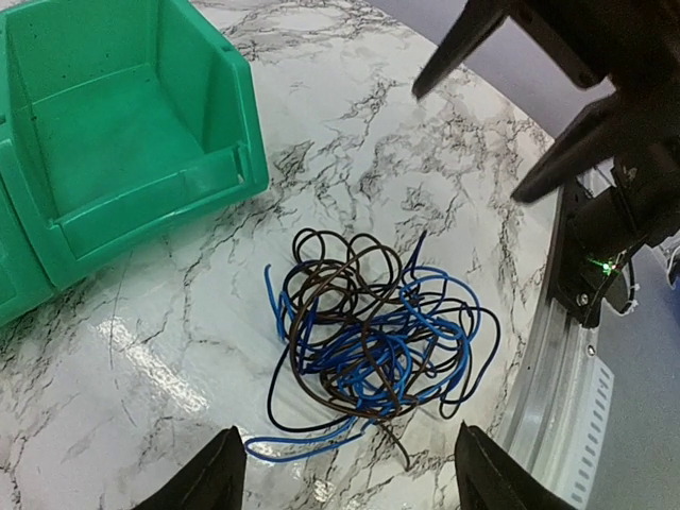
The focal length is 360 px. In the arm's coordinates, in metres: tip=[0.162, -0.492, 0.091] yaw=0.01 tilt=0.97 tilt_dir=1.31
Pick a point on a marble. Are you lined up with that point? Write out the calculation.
Marble: pixel (154, 355)
Where the gripper would land if lowered vertically: (292, 443)
Offset right in the image ≈ -0.070 m
Offset up in the image ≈ 0.036 m
Image right, in the arm's axes = (cos(yaw), sin(yaw)) = (cos(0.01), sin(0.01)) = (1.000, 0.010)
Image up, in the arm's axes = (-sin(yaw), cos(yaw)) = (-0.010, 1.000)
Move = offset right * image right + offset up * image up = -0.070 * (1.000, 0.010) + 0.036 * (-0.010, 1.000) = (-0.070, 0.035) m
Goal = tip + move = (0.162, -0.492) + (-0.070, 0.035) = (0.092, -0.457) m
Distance to move = sqrt((-0.070)^2 + 0.035^2) = 0.078 m
Lined up (within 0.02 m)? 0.078 >= 0.02, so no
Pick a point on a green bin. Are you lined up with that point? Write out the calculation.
Green bin: pixel (131, 137)
Where the gripper would land if lowered vertically: (292, 443)
Offset right in the image ≈ -0.120 m
Offset up in the image ≈ 0.165 m
Image right, in the arm's axes = (cos(yaw), sin(yaw)) = (cos(0.01), sin(0.01)) = (1.000, 0.010)
Image up, in the arm's axes = (-sin(yaw), cos(yaw)) = (-0.010, 1.000)
Move = offset right * image right + offset up * image up = -0.120 * (1.000, 0.010) + 0.165 * (-0.010, 1.000) = (-0.122, 0.164) m
Goal = tip + move = (0.162, -0.492) + (-0.122, 0.164) = (0.040, -0.328) m
Distance to move = sqrt((-0.122)^2 + 0.164^2) = 0.204 m
Lined up (within 0.02 m)? 0.204 >= 0.02, so no
